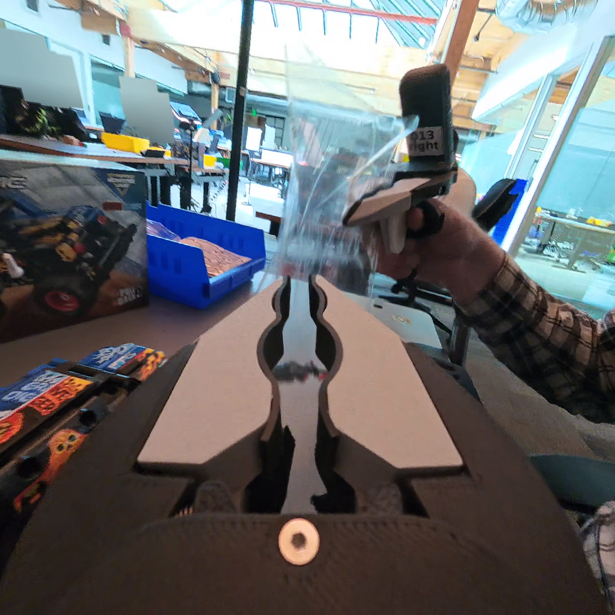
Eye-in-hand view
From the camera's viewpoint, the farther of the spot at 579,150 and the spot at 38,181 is the spot at 579,150.
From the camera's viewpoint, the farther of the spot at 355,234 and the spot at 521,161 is the spot at 521,161.
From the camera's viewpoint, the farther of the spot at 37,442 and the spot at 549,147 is the spot at 549,147.
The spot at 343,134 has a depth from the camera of twenty-three centimetres.
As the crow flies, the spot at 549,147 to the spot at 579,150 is twenty-eight centimetres.
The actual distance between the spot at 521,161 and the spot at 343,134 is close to five hundred thirty-nine centimetres.
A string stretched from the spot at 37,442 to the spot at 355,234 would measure twenty-four centimetres.
